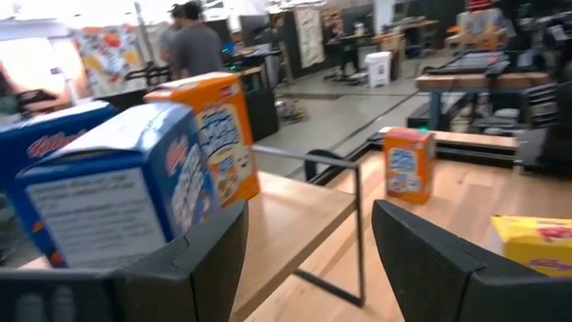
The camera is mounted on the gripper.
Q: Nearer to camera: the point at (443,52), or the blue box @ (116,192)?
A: blue box @ (116,192)
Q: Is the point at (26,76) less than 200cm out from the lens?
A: No
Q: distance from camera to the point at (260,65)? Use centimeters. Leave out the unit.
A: 379.6
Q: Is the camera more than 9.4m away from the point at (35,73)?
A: No
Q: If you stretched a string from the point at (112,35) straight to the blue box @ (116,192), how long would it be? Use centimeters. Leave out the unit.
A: 496.4
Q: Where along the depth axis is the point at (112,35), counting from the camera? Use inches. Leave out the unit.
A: 160.4
